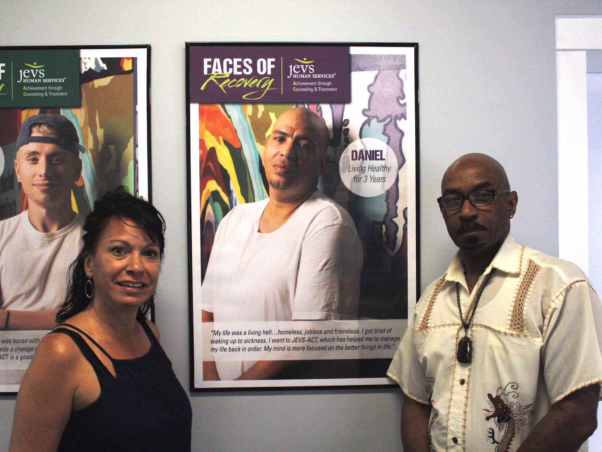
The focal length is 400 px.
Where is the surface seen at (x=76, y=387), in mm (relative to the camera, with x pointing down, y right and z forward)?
(422, -585, 1055)

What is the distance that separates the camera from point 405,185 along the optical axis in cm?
160

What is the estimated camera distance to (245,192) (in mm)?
1599

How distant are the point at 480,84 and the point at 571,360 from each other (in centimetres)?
109

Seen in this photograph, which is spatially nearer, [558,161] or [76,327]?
[76,327]

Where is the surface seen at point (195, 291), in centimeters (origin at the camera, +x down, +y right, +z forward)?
(26, -41, 159)

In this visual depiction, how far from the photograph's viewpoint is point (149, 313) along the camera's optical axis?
1.59 meters

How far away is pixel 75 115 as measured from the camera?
5.23 feet

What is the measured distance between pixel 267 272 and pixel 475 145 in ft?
3.23

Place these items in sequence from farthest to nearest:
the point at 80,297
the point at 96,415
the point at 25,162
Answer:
the point at 25,162
the point at 80,297
the point at 96,415

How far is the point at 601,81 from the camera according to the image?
6.15 feet

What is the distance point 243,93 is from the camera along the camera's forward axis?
1596mm

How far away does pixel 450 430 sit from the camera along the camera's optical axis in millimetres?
1166

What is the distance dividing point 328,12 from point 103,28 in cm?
90

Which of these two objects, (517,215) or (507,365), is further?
(517,215)

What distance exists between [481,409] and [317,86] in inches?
49.2

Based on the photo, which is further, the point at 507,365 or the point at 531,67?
the point at 531,67

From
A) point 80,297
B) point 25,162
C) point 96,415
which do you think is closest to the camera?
point 96,415

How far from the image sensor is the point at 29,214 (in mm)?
1591

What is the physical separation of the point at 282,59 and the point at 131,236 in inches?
35.7

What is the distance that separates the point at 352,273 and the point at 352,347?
0.29 meters

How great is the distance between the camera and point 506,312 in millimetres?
1154

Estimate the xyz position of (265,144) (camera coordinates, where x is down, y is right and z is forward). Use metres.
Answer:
(-0.32, -0.14, 1.60)
